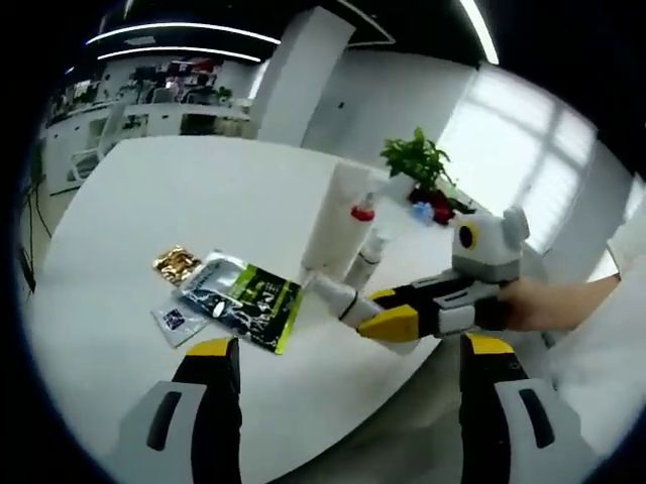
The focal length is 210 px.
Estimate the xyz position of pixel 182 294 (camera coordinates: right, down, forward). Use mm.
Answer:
(-203, 58, 207)

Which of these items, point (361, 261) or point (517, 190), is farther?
point (517, 190)

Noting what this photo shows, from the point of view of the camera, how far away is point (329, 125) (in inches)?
115.56

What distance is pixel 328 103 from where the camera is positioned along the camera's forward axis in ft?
9.37

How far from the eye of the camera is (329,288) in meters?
0.18

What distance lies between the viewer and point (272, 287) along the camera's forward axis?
0.29 meters

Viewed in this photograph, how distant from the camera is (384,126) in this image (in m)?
2.44

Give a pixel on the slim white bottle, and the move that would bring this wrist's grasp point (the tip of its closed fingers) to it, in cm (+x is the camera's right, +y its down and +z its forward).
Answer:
(334, 294), offset (-0.5, -1.2, 5.1)

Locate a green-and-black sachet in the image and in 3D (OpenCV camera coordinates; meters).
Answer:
(242,294), at (-0.133, 0.061, 0.254)

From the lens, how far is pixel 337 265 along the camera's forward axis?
0.34 metres

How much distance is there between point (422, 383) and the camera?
0.25m

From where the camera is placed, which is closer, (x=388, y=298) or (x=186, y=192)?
(x=388, y=298)

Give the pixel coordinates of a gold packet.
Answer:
(177,264)

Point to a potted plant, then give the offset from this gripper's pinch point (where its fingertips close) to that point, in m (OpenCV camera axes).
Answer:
(420, 166), offset (0.359, -0.431, 0.777)

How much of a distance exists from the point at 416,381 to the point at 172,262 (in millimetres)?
392

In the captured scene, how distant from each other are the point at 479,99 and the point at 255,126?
274.0cm

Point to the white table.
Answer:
(151,202)

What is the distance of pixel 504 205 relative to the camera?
171.8 cm

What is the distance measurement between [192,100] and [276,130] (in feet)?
5.59

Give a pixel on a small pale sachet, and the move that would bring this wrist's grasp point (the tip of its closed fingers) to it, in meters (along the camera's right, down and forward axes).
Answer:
[180,320], offset (-0.187, 0.032, 0.058)

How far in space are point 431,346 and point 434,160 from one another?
921 mm

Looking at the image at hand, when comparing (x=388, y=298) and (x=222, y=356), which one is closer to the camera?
(x=222, y=356)

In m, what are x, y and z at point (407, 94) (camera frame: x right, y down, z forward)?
(0.811, -1.975, 2.123)
